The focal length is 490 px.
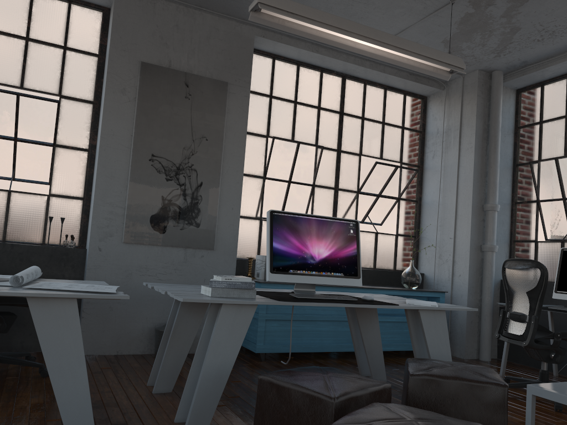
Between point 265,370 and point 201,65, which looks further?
point 201,65

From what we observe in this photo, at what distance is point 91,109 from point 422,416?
158 inches

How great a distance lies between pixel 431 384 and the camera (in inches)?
94.2

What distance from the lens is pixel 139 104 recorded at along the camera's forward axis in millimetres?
4412

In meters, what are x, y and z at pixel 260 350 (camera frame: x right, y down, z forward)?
(-0.21, 1.12, 4.41)

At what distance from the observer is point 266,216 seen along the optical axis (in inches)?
215

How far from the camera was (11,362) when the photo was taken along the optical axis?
11.1 ft

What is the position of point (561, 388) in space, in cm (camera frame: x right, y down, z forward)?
(124, 73, 219)

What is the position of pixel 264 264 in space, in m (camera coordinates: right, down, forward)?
(-0.19, 0.38, 4.84)

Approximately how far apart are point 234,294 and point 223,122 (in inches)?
96.4

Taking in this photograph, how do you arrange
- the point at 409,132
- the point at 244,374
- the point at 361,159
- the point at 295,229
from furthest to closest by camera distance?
the point at 361,159 → the point at 409,132 → the point at 244,374 → the point at 295,229

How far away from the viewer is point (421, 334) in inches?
135

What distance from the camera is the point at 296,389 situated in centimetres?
207

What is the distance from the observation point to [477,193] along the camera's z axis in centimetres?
553

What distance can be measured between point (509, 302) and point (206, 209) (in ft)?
9.13

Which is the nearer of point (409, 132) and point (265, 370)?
point (265, 370)

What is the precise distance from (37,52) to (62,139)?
0.79 m

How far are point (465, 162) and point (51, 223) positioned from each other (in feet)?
14.4

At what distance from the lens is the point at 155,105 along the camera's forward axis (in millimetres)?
4480

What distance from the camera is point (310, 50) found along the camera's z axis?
5243 mm

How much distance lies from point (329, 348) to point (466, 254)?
1972mm

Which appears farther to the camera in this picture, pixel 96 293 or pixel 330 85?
pixel 330 85

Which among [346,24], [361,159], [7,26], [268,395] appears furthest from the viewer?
[361,159]
